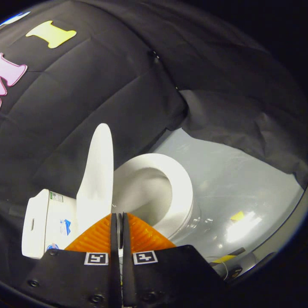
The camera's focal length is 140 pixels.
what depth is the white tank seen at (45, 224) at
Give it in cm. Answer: 30.2 centimetres
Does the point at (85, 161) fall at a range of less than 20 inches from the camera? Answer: no
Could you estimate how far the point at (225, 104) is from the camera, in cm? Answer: 68.7 centimetres
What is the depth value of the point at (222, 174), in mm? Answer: 771 millimetres
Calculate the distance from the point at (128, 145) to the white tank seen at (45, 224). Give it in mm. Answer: 795 millimetres
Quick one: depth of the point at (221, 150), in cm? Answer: 87.1 centimetres
